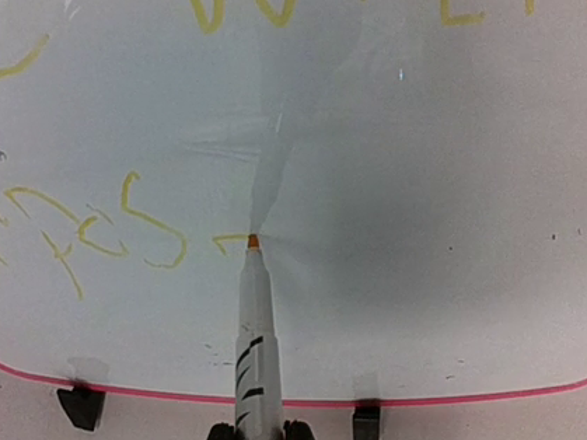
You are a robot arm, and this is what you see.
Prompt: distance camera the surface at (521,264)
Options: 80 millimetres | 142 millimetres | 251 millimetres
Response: 142 millimetres

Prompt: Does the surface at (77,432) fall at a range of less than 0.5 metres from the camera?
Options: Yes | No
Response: Yes

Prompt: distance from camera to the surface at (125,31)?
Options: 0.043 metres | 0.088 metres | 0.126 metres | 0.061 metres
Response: 0.088 metres

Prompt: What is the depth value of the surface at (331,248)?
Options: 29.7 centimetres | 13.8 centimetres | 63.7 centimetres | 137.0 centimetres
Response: 13.8 centimetres

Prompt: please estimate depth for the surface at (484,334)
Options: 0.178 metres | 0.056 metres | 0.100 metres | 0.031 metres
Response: 0.178 metres

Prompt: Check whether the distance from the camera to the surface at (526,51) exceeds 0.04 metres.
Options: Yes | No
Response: Yes

